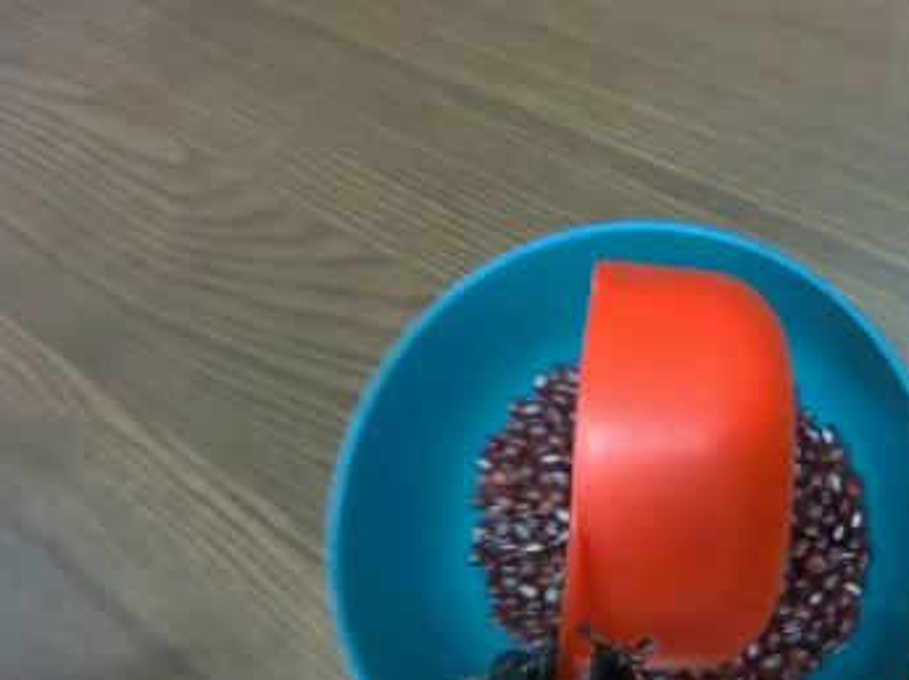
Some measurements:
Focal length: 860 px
Q1. depth check: the scoop @ (x=686, y=380) vs the blue bowl @ (x=499, y=328), which is farther
A1. The blue bowl

Q2. what length is the scoop @ (x=686, y=380)
A2. 5.8 cm

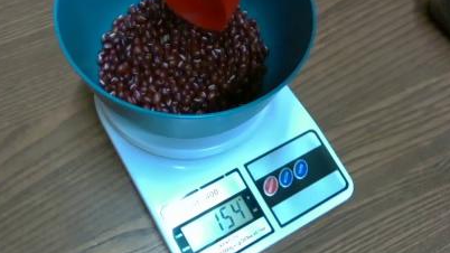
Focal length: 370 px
Q3. what length is the display @ (x=231, y=215)
A3. 5.1 cm

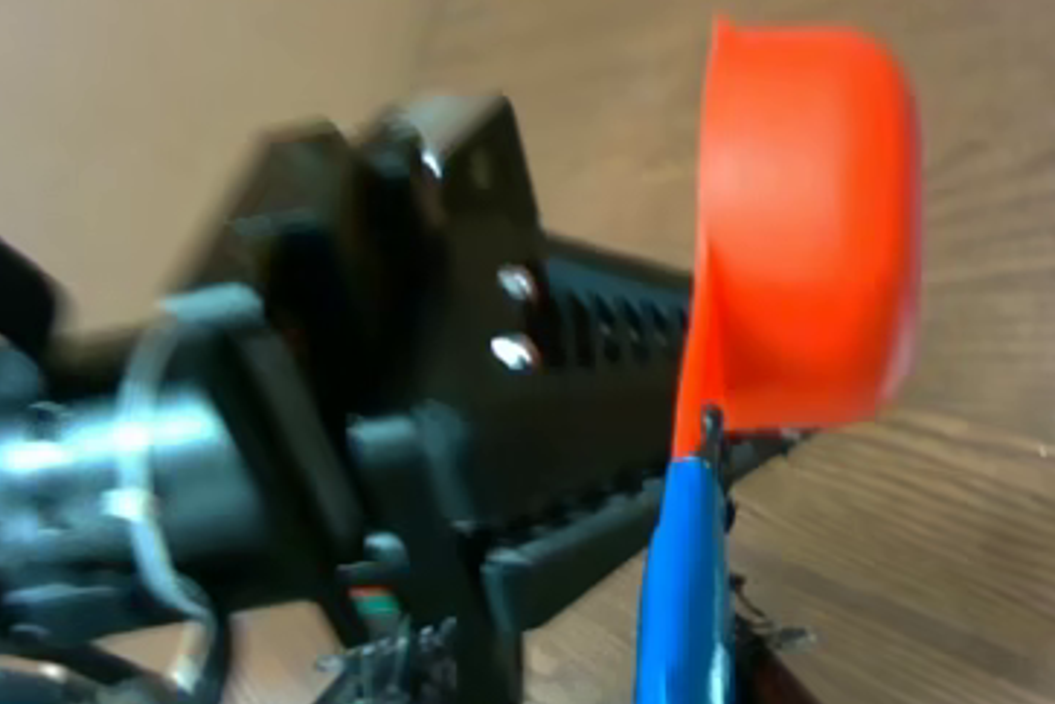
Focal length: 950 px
Q4. what length is the orange scoop @ (x=806, y=266)
A4. 5.7 cm

